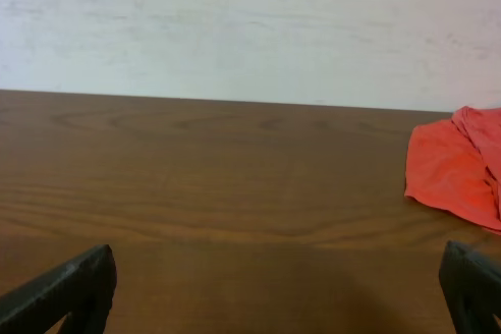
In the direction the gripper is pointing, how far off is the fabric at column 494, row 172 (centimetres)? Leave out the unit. 30.7
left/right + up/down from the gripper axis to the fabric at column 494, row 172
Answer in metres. 0.284 right and 0.134 down
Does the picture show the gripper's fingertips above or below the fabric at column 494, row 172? below
